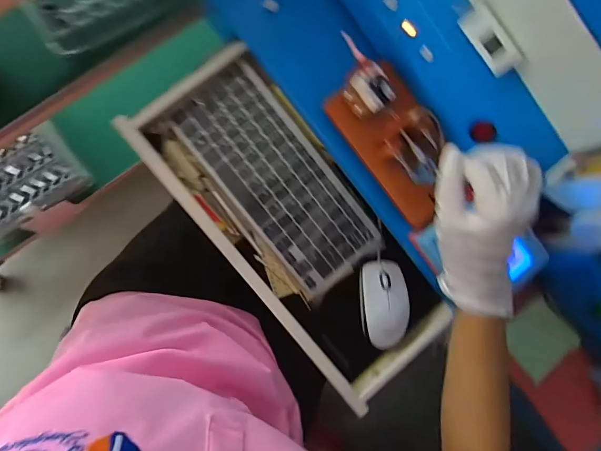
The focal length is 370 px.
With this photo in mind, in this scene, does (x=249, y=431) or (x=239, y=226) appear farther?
(x=239, y=226)

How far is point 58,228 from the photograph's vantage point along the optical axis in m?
0.932

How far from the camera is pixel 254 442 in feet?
0.878

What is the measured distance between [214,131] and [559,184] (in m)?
0.371

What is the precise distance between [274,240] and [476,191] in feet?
0.792

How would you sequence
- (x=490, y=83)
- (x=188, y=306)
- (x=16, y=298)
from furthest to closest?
(x=16, y=298), (x=188, y=306), (x=490, y=83)

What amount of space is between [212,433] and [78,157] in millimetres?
722

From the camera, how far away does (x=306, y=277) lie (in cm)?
46.3

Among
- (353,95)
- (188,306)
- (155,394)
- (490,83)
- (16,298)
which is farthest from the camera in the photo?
(16,298)

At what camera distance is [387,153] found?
15.25 inches

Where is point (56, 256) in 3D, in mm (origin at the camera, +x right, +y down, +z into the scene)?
(-623, 80, 947)

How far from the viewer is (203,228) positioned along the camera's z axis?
0.413 meters

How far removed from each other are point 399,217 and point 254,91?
227 millimetres

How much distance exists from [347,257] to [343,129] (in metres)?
0.158

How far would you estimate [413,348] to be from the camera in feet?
1.473

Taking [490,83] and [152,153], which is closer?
[490,83]

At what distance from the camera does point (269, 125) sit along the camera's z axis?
0.446m

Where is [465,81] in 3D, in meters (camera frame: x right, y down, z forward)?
(0.160, -0.139, 0.359)

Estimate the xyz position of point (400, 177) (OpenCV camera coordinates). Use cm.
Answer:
(10.9, -5.2, 40.4)

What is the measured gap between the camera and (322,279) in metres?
0.464

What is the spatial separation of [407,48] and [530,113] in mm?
133

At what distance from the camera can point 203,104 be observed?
0.440 metres

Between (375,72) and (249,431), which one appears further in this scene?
(375,72)
